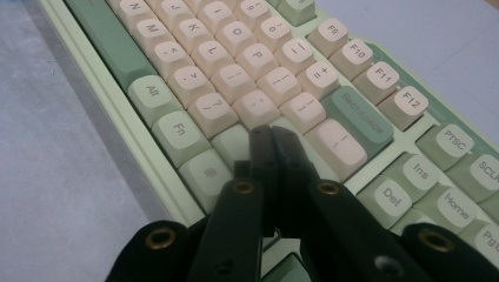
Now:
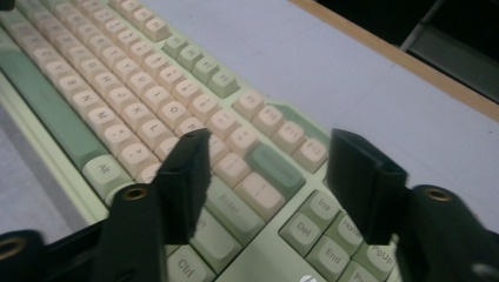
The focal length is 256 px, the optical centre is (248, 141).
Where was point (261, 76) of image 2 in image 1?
[334, 12]
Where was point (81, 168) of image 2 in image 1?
[127, 87]
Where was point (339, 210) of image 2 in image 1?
[437, 181]
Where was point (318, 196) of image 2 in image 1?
[412, 160]
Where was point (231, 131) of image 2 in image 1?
[306, 65]
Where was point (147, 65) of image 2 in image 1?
out of view
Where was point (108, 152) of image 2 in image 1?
[158, 73]
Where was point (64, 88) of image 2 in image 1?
out of view
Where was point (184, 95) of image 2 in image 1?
[250, 16]
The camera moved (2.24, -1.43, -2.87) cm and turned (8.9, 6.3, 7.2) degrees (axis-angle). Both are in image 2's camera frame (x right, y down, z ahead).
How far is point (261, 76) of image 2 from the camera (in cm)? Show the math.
In image 1: (334, 12)
Lens distortion: small
Without the rotation = (334, 12) rotated by (-8.9, -6.3, -7.2) degrees = (287, 54)
Parallax in x = 287 − 261 = 26 px
Pixels from centre = 287 − 248 = 39 px
Depth = (focal length × move right − pixels from centre × move ahead) ÷ parallax = (256 × 2.24 − 39 × (-2.87)) ÷ 26 = (573.44 − (-111.93)) ÷ 26 = 685.37 ÷ 26 = 26.4 cm
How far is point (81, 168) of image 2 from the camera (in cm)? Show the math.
In image 1: (127, 87)
Lens distortion: small
Without the rotation = (127, 87) rotated by (-8.9, -6.3, -7.2) degrees = (89, 143)
Parallax in y = 143 − 168 = -25 px
Pixels from centre = 143 − 141 = 2 px
Depth = (focal length × move down − pixels from centre × move ahead) ÷ parallax = (256 × (-1.43) − 2 × (-2.87)) ÷ (-25) = (-366.08 − (-5.74)) ÷ (-25) = -360.34 ÷ (-25) = 14.4 cm
